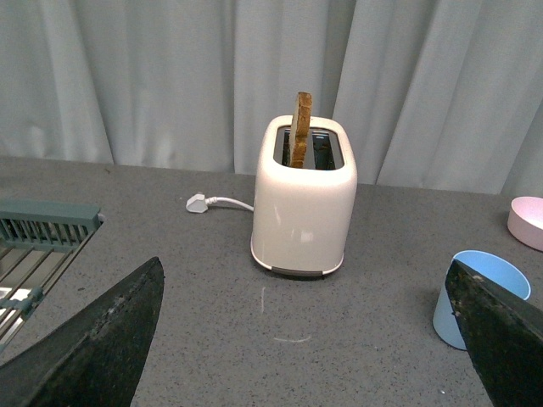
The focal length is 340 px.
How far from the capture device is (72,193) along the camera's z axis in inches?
25.71

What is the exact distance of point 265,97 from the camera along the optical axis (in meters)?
0.65

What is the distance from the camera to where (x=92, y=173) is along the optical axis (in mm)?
722

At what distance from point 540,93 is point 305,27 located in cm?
43.9

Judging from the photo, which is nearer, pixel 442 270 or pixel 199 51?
pixel 442 270

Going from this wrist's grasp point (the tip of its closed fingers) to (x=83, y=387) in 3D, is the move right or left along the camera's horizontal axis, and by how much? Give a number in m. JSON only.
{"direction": "left", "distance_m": 0.046}

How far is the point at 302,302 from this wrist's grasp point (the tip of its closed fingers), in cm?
36.9

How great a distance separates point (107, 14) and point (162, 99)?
0.547 feet

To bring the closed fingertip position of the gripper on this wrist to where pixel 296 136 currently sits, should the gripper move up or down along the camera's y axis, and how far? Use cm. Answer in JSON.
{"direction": "up", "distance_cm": 10.5}

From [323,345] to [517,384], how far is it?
1.145 feet

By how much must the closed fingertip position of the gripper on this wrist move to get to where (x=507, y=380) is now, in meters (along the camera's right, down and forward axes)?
(0.044, 0.021, -0.025)

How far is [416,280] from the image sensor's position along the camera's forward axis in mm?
498

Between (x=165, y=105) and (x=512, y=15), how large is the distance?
630mm

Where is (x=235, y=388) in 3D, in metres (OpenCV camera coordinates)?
(-0.037, 0.189, 0.353)

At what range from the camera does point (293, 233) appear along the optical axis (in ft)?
1.44

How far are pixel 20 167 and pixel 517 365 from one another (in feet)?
2.95

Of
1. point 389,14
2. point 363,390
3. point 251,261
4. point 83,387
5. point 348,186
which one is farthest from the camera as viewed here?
point 389,14

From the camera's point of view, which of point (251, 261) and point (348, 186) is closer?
point (348, 186)

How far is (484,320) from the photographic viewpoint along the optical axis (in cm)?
8.4

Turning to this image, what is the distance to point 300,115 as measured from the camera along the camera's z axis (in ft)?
1.31

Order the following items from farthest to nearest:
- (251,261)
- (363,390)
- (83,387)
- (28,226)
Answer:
(28,226), (251,261), (363,390), (83,387)

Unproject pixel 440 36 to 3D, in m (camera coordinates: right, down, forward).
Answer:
(0.278, -0.282, 0.549)

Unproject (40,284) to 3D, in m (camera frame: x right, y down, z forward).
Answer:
(-0.344, 0.113, 0.500)

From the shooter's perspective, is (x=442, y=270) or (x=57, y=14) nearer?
(x=442, y=270)

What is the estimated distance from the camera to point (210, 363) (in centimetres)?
37.5

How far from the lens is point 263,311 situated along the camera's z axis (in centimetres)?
43.7

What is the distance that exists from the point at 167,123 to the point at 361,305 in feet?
1.71
